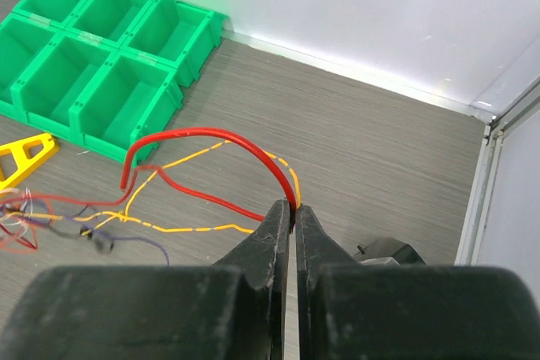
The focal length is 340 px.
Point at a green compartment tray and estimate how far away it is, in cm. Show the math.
Location: (80, 68)
Opposite edges: (3, 21), (181, 92)
Size in pixels = sqrt((181 - 3)^2 + (92 - 21)^2) = 192 px
Real size ≈ 36.8 cm
Depth = focal length * real size / size in pixels = 340 * 36.8 / 192 = 65.2 cm
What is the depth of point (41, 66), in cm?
59.7
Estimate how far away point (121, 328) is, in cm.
3.1
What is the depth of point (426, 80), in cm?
64.9
